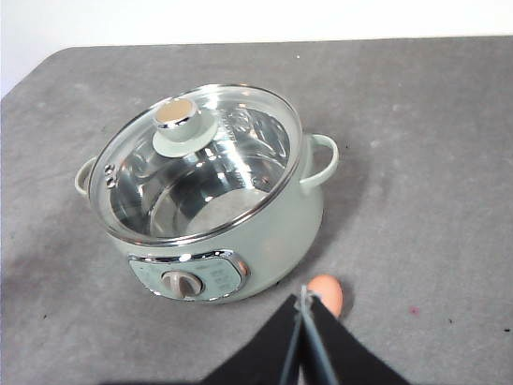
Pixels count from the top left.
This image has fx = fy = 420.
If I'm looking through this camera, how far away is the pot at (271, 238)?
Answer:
approximately 42.3 centimeters
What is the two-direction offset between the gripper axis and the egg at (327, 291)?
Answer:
right by 2.1 centimeters / down by 15.3 centimeters
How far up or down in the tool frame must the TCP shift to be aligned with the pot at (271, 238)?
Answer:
down by 9.7 centimeters
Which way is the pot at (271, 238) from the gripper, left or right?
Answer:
left
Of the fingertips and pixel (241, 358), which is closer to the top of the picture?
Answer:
the fingertips
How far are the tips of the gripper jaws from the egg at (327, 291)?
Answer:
approximately 30.6 centimeters
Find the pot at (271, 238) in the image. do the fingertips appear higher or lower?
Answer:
lower
